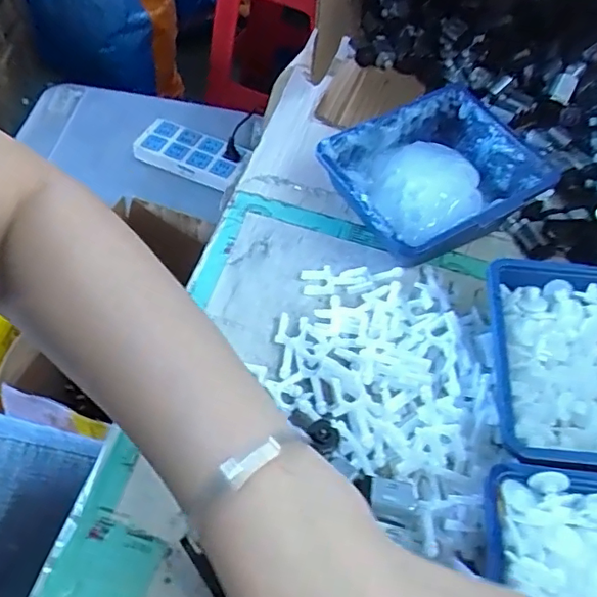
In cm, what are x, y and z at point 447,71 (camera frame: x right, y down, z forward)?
(13.4, -20.4, 51.0)

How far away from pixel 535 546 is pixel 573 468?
0.144ft

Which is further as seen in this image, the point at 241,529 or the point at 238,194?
the point at 238,194

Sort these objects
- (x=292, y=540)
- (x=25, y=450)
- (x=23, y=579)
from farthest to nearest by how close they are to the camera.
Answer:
(x=25, y=450)
(x=23, y=579)
(x=292, y=540)

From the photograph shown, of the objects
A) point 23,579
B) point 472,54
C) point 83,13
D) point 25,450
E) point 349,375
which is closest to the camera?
point 349,375

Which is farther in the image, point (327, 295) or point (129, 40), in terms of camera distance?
point (129, 40)

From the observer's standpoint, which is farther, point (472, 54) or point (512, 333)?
point (472, 54)

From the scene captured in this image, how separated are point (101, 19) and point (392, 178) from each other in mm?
1269

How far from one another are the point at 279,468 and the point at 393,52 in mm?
455

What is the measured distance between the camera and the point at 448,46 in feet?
1.723

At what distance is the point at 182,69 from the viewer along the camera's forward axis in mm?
1725

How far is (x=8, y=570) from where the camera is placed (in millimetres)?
351

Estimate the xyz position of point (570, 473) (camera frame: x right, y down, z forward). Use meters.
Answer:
(0.121, 0.078, 0.253)

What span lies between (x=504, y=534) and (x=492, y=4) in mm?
493

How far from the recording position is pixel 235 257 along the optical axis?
1.207 feet

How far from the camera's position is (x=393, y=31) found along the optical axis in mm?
548

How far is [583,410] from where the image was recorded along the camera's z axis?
30.9 cm

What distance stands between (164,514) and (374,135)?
0.918ft

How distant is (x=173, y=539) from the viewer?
0.869 ft

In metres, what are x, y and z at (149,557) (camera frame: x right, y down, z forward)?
(-0.068, 0.118, 0.259)

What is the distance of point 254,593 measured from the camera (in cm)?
16.3

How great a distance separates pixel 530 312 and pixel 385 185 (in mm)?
130

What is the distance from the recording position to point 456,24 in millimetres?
500
